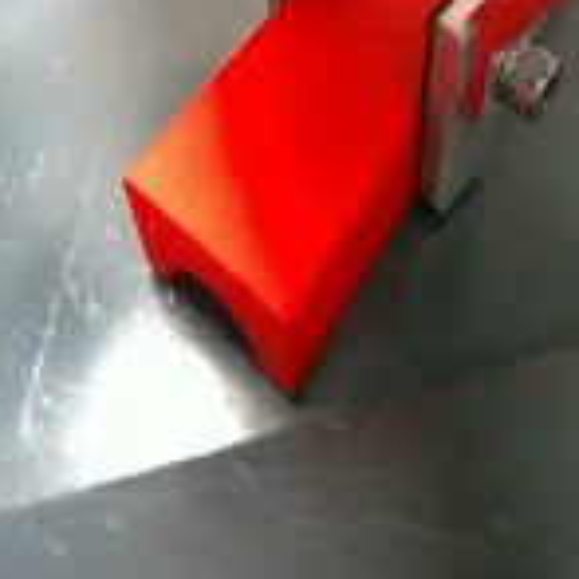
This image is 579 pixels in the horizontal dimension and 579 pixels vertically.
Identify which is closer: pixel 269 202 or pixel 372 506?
pixel 372 506

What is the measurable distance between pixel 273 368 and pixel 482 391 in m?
0.039

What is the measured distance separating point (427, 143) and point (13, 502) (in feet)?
0.308

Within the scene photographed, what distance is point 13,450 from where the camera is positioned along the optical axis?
12.1 centimetres

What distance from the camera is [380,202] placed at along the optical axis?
125mm

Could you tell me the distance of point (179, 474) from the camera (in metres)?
0.103

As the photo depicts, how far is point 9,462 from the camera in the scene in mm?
120

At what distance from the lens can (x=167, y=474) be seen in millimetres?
103

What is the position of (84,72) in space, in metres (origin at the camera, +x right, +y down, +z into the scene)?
(-0.052, -0.041, 0.157)

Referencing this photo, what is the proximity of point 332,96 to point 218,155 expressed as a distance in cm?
2.6

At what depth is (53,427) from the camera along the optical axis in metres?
0.122

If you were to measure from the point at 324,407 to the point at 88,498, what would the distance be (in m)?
0.043

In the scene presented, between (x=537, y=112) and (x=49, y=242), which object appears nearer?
(x=537, y=112)

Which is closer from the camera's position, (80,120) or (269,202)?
(269,202)

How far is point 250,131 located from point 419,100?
0.118 ft

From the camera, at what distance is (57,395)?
0.124 meters

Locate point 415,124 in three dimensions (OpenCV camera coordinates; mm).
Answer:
(27, -26, 127)

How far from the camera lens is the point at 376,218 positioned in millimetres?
126

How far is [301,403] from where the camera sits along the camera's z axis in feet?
0.399

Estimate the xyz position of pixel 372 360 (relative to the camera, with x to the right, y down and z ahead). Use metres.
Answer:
(0.017, 0.010, 0.124)

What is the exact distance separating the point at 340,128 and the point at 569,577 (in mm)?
78

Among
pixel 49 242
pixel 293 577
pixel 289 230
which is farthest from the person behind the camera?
pixel 49 242

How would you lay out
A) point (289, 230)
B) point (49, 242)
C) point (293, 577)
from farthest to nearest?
point (49, 242) > point (289, 230) > point (293, 577)
